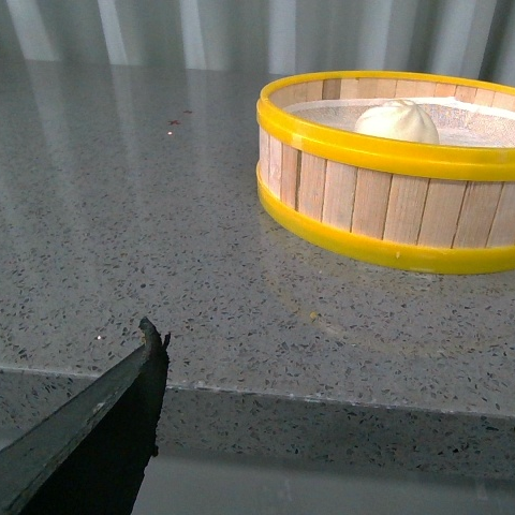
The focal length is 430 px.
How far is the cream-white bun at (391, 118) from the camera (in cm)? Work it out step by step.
True span: about 4.8 cm
Edge pixels: (361, 116), (433, 123)
Span in pixels = sqrt((433 - 361)^2 + (123 - 116)^2) = 72 px
Depth = focal length * true span / span in pixels = 430 * 4.8 / 72 = 28.7 cm
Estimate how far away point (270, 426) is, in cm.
16.5
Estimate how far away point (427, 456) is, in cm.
16.5
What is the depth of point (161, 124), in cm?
44.7
